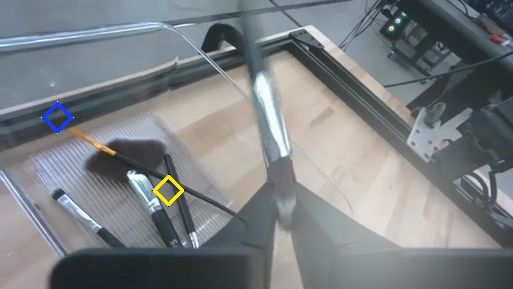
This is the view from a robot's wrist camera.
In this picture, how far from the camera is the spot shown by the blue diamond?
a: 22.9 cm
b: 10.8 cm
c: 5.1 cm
a
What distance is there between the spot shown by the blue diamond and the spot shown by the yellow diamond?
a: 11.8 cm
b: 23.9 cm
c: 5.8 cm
a
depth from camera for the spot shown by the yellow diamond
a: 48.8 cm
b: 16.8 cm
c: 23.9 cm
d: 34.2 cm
c
